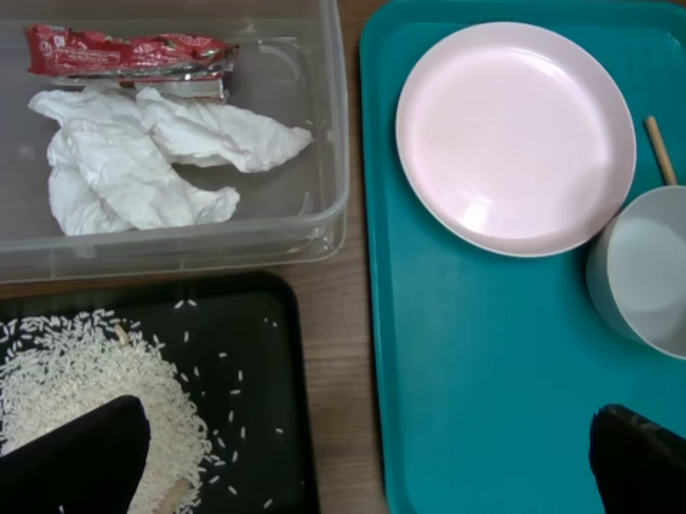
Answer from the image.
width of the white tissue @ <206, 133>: 4.1 cm
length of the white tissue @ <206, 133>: 10.0 cm
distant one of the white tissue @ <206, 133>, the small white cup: the small white cup
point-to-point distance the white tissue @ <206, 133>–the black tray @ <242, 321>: 12.8 cm
